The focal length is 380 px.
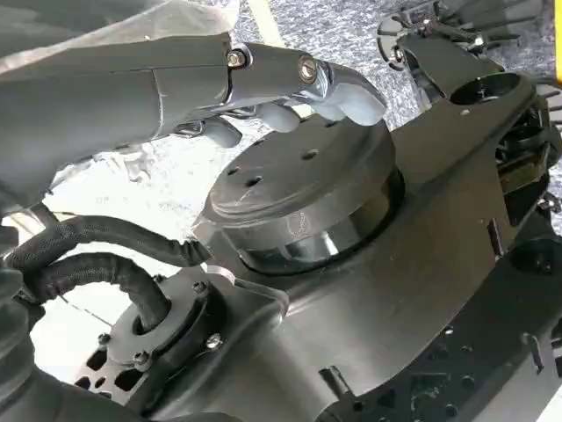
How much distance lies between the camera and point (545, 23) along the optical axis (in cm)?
55.6

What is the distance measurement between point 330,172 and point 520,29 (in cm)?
56.8

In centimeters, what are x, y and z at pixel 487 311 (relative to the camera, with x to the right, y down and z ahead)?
(18.6, 9.0, 33.7)

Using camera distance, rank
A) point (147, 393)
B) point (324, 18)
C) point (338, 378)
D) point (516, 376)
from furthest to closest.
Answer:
point (324, 18)
point (516, 376)
point (338, 378)
point (147, 393)

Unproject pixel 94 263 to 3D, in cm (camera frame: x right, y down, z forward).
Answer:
(-10.0, 2.8, 19.9)

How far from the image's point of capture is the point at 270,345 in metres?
0.202

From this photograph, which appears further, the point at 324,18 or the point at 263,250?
the point at 324,18

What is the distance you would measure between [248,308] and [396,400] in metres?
0.181

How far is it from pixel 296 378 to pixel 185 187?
37.52 inches

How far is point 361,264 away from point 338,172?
0.051m

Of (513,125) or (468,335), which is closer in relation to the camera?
(513,125)

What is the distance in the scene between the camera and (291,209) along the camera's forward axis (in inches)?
7.30

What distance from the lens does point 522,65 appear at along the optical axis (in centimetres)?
60.6

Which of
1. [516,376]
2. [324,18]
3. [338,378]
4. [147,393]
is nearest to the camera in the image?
[147,393]

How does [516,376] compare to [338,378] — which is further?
[516,376]

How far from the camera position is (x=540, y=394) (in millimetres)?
321

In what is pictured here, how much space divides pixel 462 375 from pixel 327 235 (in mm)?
200

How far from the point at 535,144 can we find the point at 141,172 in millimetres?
1061

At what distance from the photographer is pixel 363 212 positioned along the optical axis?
20.0cm

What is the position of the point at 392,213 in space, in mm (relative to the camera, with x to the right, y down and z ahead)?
(62, 1, 211)

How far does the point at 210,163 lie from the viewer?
1011 mm

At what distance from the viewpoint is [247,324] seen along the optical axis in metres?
0.203

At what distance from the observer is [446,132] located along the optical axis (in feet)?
0.864
